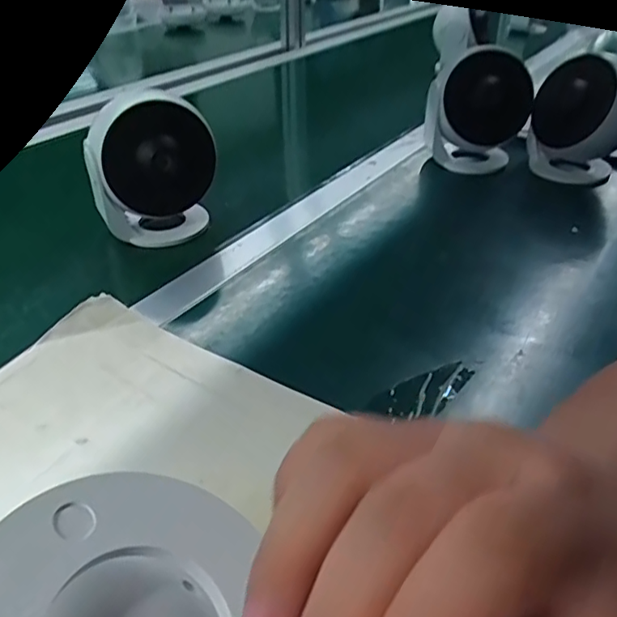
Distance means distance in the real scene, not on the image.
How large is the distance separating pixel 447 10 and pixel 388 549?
3.759 ft

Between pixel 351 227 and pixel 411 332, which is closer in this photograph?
pixel 411 332

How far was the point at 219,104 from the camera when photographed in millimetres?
1442

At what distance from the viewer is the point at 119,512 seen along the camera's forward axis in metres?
0.161

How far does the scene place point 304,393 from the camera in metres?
0.387

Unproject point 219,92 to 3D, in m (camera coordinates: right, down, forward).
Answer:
(-0.220, -0.536, 1.427)

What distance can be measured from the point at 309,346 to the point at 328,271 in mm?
114

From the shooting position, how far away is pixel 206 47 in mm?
1535

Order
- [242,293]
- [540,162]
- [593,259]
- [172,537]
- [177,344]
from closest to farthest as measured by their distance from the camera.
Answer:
[172,537], [177,344], [242,293], [593,259], [540,162]

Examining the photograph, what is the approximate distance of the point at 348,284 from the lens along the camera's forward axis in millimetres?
501

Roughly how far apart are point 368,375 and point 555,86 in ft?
1.439

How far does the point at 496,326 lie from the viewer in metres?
0.455

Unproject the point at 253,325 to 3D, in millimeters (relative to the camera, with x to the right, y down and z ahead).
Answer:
(-44, 14, 453)

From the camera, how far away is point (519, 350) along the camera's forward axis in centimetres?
42.8

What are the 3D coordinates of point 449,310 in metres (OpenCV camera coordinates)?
(0.115, 0.002, 0.469)

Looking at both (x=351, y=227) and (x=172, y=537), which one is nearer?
(x=172, y=537)

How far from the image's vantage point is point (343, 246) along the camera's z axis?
21.67 inches

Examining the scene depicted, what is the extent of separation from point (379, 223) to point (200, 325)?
8.99 inches

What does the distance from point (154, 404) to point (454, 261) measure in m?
0.297

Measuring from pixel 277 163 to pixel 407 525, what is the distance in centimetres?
141.5

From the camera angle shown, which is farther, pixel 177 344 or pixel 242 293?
pixel 242 293

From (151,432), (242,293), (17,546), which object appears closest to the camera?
(17,546)

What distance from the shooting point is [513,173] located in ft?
2.478
